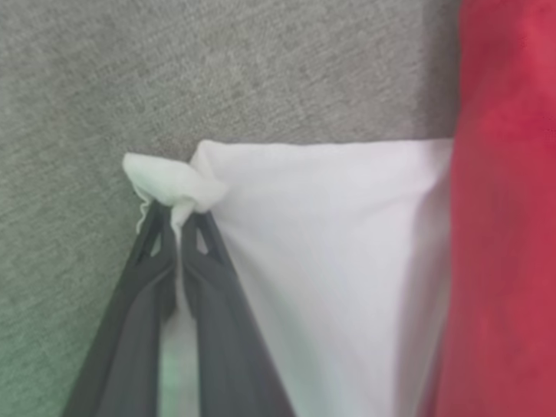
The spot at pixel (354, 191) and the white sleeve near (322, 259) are 2.0 centimeters apart.
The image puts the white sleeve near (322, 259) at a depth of 10.5 centimeters.
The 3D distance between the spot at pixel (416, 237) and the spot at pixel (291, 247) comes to 3.7 centimeters.
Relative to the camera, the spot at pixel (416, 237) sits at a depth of 11.5 centimeters.
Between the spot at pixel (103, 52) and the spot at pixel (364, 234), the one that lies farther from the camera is the spot at pixel (364, 234).
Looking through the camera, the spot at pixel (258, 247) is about 9.8 centimeters away.
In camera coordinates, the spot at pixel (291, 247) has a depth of 10.1 centimeters.
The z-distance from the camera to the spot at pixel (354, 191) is 10.5 centimeters.
